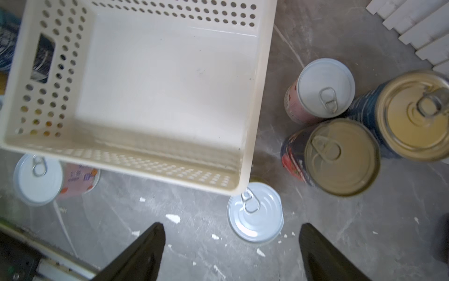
**Project the fingertip-to-pink-labelled can near (x=320, y=94) vector onto the approach axis: how long is it? Measure in centimetres.**
Still 14.6 cm.

**How far is the pink-labelled can near (x=320, y=94) laterally from where the fingertips are? Measure in centimetres.**
From here, 11.8 cm right.

